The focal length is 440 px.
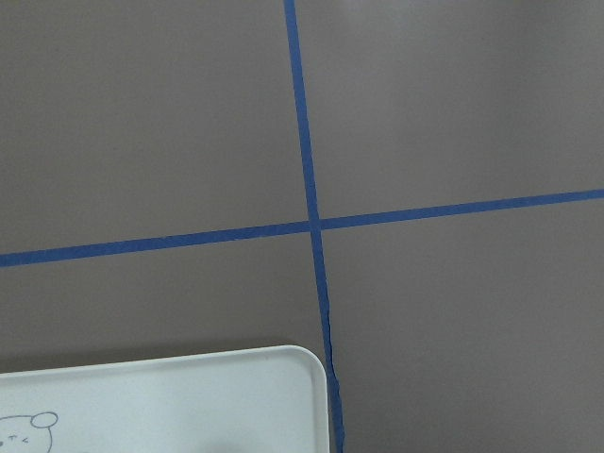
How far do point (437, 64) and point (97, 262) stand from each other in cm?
36.8

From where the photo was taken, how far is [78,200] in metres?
0.356

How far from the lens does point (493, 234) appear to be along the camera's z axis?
44.7cm

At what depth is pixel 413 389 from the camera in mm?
418

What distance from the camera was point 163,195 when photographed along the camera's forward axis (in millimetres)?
372

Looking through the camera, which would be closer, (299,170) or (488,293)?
(299,170)

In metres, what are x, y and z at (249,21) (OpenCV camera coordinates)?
(-0.048, -0.188, 0.397)

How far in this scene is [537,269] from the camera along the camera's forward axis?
0.458 meters

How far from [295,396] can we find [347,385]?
50mm

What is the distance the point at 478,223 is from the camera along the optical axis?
0.444 m

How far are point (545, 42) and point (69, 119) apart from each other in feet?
1.580

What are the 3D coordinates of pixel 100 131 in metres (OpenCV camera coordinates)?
(-0.167, -0.081, 0.363)

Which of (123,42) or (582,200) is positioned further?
(582,200)

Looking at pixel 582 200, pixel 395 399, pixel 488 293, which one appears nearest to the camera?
pixel 395 399

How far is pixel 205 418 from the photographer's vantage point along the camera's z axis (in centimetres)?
37.0

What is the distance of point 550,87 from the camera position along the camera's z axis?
473 mm

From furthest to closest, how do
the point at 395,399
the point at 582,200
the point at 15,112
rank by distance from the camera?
the point at 582,200
the point at 395,399
the point at 15,112

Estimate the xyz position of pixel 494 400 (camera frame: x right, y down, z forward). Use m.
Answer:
(0.193, 0.172, 0.439)

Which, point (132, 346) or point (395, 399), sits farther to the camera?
point (395, 399)

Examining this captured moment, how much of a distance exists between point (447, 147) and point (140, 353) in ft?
1.127

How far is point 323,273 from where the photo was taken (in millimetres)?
403

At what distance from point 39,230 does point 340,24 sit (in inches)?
12.68
